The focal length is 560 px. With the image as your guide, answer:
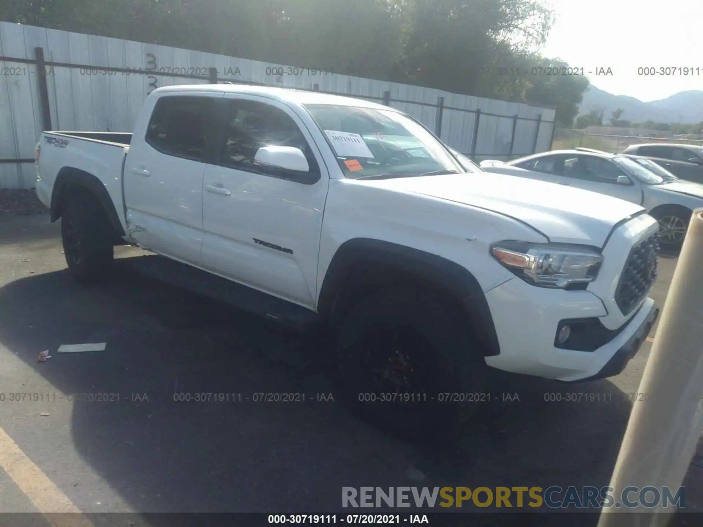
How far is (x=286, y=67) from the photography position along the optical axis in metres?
13.3

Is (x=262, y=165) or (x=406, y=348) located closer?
(x=406, y=348)

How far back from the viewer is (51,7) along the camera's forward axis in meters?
16.1

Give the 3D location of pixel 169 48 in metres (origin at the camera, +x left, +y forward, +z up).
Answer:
(3.66, 11.19, 4.33)

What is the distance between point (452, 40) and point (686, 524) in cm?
2785

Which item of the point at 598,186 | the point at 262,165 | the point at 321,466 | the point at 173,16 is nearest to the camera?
the point at 321,466

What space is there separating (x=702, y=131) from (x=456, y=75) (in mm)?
19798

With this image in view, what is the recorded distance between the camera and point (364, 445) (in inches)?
129

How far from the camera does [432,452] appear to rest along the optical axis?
3250 millimetres

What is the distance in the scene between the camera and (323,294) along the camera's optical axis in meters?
3.48

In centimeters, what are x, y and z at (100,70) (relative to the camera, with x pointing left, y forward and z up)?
(462, 1026, 357)

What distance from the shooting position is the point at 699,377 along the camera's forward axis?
1596 mm

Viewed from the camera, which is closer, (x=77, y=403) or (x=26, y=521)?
(x=26, y=521)

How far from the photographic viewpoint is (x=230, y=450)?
10.4ft

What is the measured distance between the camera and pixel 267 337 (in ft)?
15.5

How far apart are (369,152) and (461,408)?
1.80m

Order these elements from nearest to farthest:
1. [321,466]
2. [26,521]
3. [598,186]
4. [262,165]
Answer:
[26,521], [321,466], [262,165], [598,186]

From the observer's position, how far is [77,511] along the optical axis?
267cm

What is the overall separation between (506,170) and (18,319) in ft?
25.3

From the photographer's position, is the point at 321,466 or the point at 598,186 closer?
the point at 321,466

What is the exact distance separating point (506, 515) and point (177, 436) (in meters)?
1.88

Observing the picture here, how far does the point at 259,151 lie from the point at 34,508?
7.40 feet

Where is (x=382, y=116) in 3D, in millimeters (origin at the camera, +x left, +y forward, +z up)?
(-241, 4379, 1161)
